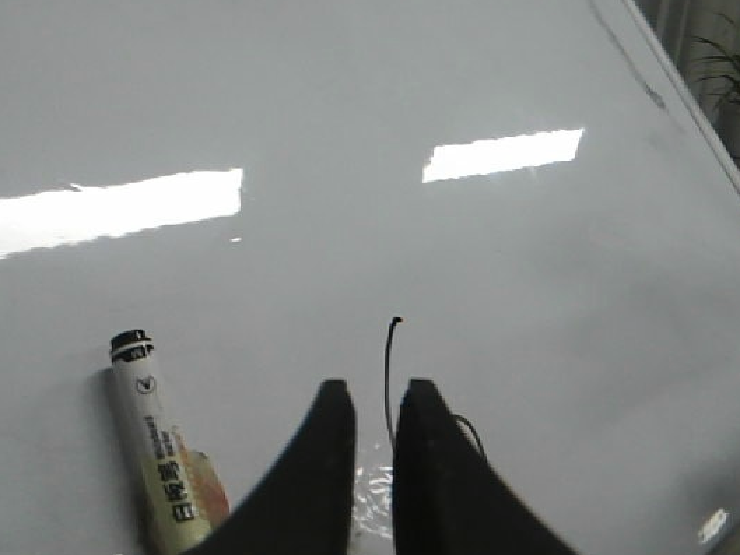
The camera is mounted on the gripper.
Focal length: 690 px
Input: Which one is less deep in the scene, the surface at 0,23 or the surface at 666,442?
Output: The surface at 0,23
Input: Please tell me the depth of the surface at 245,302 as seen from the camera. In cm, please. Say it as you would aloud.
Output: Thirty-two centimetres
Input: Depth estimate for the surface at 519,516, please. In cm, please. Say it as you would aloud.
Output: Eight centimetres
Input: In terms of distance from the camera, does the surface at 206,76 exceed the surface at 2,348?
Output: Yes
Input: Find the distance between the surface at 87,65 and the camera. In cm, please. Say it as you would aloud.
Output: Thirty-two centimetres
